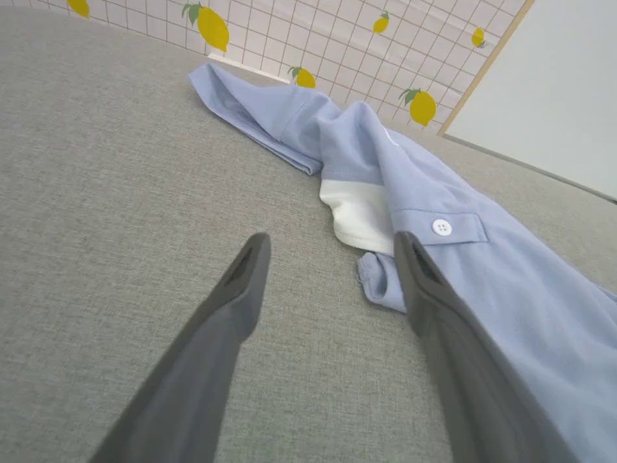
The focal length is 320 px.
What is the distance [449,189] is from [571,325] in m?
0.12

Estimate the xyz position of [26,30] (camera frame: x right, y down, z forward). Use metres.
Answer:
(-0.277, -0.197, 0.296)

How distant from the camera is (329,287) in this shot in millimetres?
198

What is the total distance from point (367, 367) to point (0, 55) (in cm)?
37.6

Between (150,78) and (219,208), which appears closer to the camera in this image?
(219,208)

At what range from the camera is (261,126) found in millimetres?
272

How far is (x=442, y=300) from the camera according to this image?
77 mm

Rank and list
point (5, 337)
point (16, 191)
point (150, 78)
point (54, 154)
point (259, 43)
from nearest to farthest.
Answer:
point (5, 337) → point (16, 191) → point (54, 154) → point (150, 78) → point (259, 43)

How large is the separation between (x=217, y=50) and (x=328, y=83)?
30.3 centimetres

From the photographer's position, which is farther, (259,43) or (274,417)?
(259,43)

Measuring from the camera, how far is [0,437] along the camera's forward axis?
12.2cm

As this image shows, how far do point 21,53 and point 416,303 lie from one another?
373 millimetres

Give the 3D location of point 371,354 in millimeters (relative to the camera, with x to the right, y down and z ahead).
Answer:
(36, 70, 181)

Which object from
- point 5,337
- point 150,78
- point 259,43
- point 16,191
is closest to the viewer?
point 5,337

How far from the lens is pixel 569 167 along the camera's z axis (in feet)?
3.87

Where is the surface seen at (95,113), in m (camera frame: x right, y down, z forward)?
(-0.159, -0.088, 0.235)

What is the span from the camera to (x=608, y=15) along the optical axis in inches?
31.51

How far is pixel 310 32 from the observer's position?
764 mm

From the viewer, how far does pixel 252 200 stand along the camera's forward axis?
0.732ft

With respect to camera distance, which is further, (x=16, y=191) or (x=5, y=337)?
(x=16, y=191)

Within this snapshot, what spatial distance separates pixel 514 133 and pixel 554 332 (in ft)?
3.83

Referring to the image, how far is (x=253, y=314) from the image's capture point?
0.09m

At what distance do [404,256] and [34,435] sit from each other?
6.30 inches
